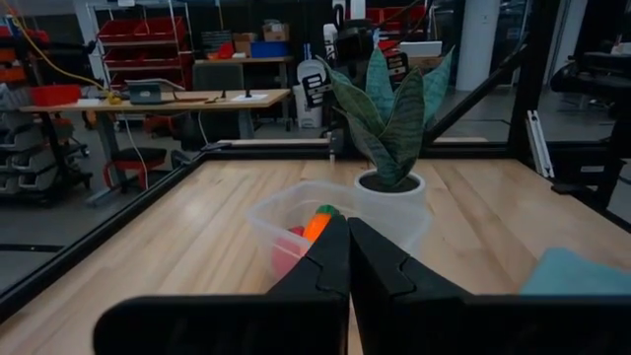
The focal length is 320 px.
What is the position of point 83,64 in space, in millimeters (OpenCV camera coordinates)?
(-1938, -955, 2610)

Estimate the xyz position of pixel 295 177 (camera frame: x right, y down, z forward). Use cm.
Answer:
(-4.5, -0.6, 65.0)

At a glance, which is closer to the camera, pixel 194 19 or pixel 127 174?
pixel 127 174

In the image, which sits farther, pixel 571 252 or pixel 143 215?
pixel 143 215

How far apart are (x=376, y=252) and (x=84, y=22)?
6.12 meters

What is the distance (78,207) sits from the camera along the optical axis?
7.926 feet

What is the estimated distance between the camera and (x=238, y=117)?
2392 millimetres

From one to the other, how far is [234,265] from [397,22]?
354.3 centimetres

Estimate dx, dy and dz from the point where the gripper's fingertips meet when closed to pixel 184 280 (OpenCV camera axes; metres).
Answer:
(-0.158, 0.093, 0.243)

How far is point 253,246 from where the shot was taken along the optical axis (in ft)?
1.36

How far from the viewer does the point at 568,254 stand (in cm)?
36.6

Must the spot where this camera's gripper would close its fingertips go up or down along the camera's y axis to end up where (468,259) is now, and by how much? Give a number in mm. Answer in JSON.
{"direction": "down", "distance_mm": 76}

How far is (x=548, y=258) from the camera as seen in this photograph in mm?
362

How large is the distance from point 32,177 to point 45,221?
402 mm

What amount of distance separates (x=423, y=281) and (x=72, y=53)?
3283 millimetres

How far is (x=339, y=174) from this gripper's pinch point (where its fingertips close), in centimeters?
55.3

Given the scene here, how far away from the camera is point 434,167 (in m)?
0.68

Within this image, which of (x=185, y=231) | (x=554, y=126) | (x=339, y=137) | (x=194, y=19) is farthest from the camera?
(x=194, y=19)

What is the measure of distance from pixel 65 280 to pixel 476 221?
530 mm

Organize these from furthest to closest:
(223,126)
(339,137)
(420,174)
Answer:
(223,126), (339,137), (420,174)

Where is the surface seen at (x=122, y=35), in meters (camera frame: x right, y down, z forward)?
(-2.427, -1.806, 3.932)

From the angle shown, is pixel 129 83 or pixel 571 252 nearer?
pixel 571 252

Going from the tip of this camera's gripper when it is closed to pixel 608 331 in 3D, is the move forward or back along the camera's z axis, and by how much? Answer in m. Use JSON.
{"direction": "back", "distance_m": 0.075}

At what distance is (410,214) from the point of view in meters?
0.34

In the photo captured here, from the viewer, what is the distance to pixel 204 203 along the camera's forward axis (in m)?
0.54

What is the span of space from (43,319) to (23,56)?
109.32 inches

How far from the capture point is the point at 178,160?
2.349ft
